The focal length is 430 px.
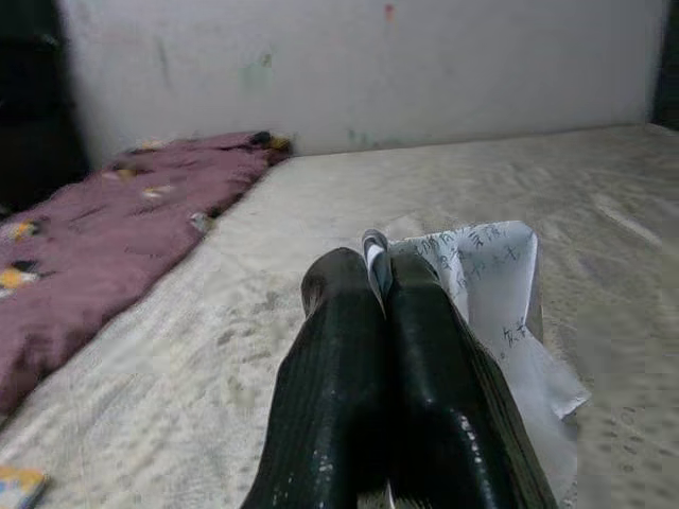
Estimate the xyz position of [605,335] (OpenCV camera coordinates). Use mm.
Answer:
(288, 90, 463)

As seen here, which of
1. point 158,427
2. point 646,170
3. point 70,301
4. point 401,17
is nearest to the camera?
point 158,427

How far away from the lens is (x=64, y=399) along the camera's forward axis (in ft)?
1.598

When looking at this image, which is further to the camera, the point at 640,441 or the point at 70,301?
the point at 70,301

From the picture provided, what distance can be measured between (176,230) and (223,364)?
1.427 feet

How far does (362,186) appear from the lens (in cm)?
102.3

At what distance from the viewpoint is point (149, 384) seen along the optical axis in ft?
1.602

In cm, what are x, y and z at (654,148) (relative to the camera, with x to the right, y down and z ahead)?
(71.6, -23.3, 97.5)

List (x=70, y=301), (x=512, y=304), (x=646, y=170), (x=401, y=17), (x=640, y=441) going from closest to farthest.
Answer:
(x=512, y=304) < (x=640, y=441) < (x=70, y=301) < (x=646, y=170) < (x=401, y=17)

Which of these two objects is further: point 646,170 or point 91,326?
point 646,170

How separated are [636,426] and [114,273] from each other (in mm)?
730

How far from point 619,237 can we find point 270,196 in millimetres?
718

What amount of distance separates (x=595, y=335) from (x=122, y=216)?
948 millimetres

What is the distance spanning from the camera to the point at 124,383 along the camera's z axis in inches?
19.54

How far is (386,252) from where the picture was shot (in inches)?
3.60

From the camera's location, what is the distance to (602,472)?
327 millimetres

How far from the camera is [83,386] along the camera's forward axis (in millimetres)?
501

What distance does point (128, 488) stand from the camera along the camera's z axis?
0.370 m

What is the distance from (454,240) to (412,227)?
2.198 ft

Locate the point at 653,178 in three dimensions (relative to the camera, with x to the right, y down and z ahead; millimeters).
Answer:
(614, -143, 839)

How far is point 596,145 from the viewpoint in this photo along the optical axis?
105.7 centimetres

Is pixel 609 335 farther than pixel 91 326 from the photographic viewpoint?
No

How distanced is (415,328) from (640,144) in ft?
3.969
